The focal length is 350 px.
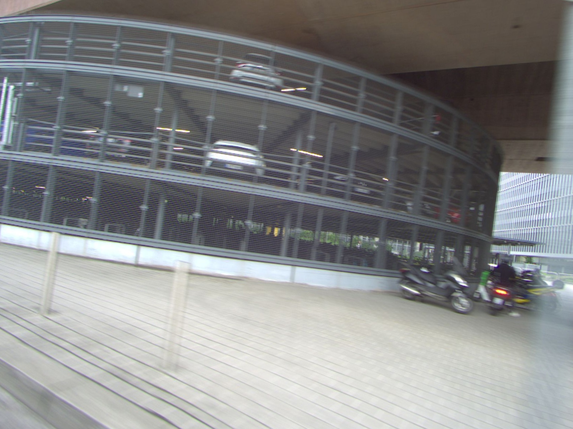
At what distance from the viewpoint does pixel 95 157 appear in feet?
37.1

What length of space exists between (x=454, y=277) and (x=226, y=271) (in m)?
5.98

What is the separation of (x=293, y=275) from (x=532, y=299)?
807cm

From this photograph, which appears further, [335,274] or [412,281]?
[335,274]

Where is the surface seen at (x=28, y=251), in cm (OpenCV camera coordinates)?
(-673, 92, 918)

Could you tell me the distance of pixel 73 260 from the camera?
8.63 metres

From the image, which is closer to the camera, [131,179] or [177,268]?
[177,268]

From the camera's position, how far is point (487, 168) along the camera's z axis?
14513 millimetres

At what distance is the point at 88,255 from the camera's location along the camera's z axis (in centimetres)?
952

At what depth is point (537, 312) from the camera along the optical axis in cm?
1147

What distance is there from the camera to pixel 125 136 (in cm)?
957

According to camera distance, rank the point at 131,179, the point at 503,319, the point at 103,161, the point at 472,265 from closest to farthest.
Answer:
the point at 503,319 → the point at 103,161 → the point at 131,179 → the point at 472,265

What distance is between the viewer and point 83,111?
46.6ft

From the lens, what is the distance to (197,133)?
610 inches

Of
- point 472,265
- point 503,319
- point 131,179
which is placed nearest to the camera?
point 503,319

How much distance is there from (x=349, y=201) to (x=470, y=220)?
19.4 feet

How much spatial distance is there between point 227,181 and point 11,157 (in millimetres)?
6319

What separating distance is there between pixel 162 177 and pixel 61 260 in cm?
307

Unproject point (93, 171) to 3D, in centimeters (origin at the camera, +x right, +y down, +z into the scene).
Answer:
(-528, -114, 971)

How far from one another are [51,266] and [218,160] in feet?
15.5

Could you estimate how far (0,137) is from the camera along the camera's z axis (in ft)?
39.0

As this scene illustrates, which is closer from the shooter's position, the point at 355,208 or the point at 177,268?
the point at 177,268

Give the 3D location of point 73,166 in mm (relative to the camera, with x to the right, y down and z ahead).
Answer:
(-5846, -1257, 9726)
